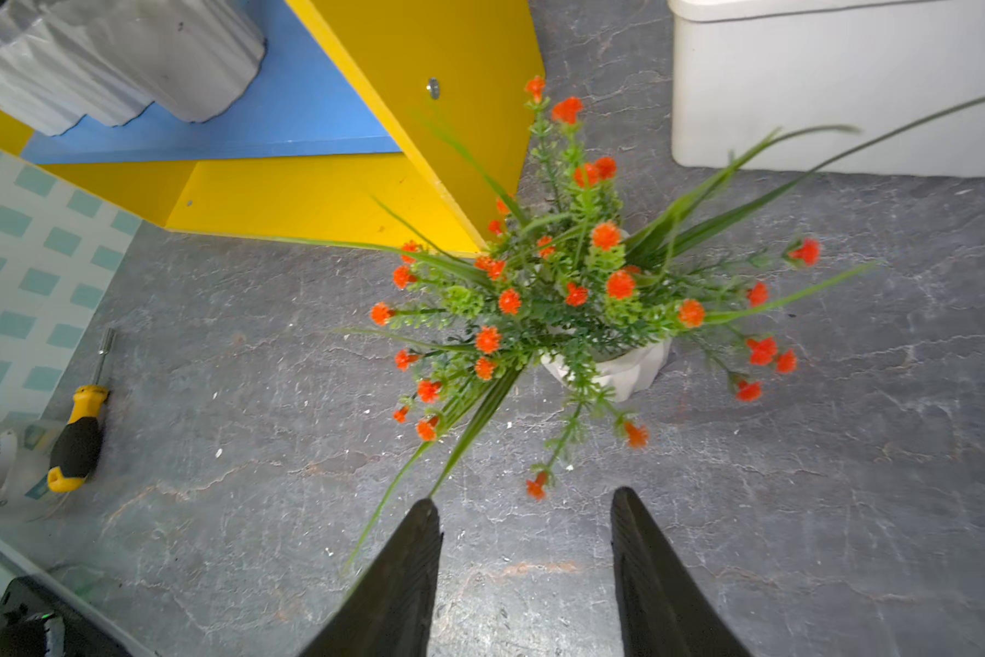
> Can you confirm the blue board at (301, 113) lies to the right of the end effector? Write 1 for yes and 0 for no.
0
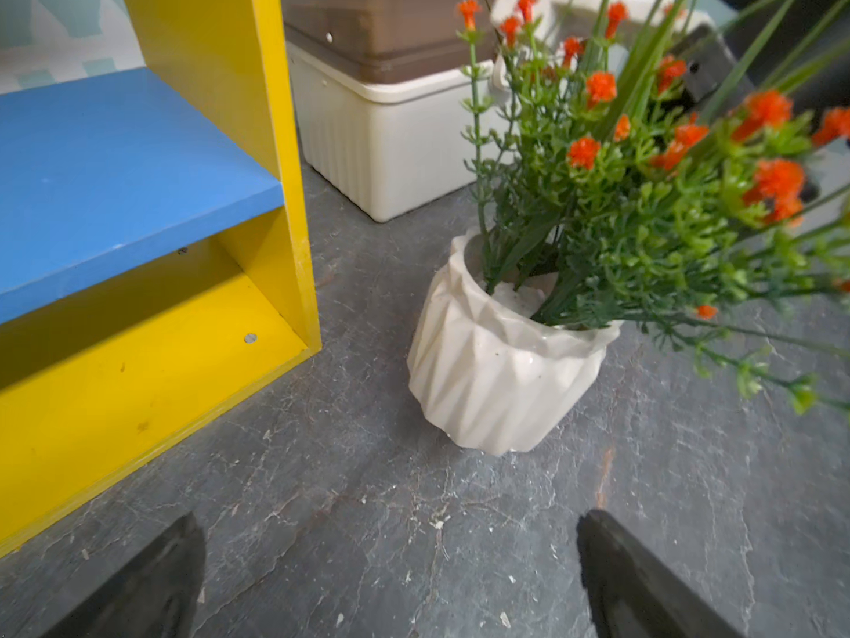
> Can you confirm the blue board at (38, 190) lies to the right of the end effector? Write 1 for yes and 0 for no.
0
